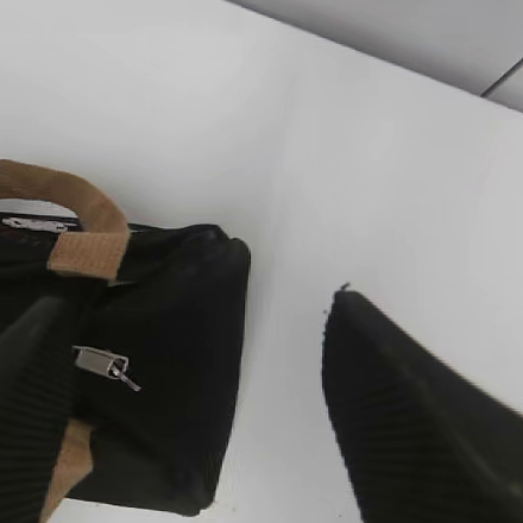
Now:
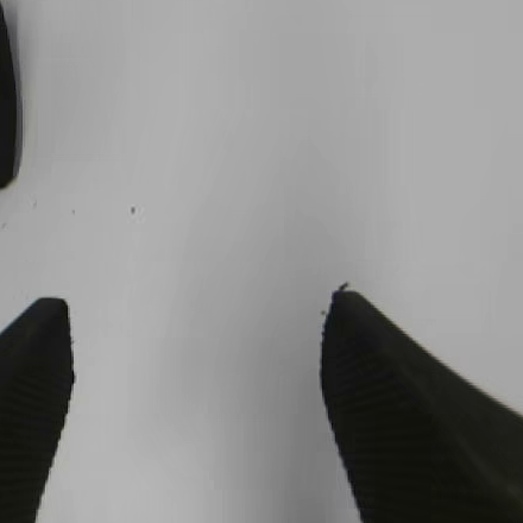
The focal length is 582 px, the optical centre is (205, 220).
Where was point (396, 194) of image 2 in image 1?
out of view
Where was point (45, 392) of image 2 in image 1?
on the gripper
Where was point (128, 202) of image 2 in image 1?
out of view
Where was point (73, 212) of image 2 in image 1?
out of view
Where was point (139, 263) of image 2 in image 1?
out of view
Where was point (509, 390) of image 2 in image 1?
out of view
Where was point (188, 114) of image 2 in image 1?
hidden
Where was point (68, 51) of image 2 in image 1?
[287, 351]
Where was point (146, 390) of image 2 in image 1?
out of view
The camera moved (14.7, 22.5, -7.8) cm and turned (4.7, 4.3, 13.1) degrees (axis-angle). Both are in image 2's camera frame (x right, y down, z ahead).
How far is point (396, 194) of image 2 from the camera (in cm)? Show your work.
In image 1: out of view, so can't triangulate
Estimated depth ≈ 39.7 cm
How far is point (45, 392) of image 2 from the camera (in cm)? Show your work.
In image 1: it moves with the camera, so can't triangulate
Estimated depth ≈ 10.2 cm
